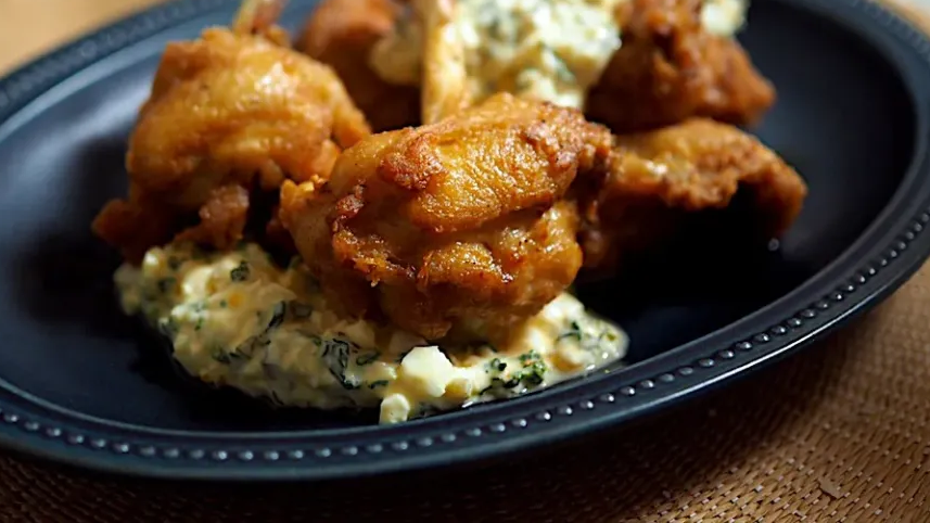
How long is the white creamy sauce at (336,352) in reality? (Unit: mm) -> 102 millimetres
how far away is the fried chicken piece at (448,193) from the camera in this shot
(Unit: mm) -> 377 millimetres
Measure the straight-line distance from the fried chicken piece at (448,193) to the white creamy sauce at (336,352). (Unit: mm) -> 40 millimetres
